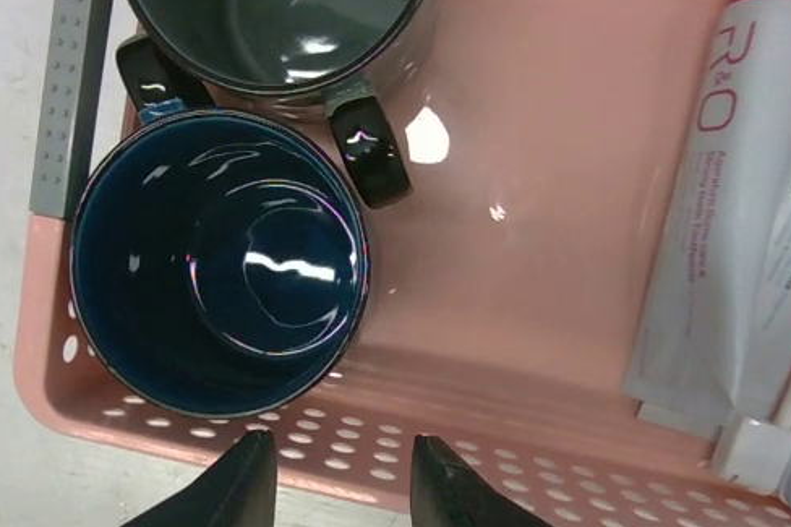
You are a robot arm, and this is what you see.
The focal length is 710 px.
The gap from the gripper tips to the dark blue mug at (x=219, y=245) is around 142 millimeters.
Measured against the claw, the pink basket at (x=543, y=107) lies right.
Along the gripper's pointing direction, the pink basket at (x=543, y=107) lies ahead of the fingertips by 162 millimeters.
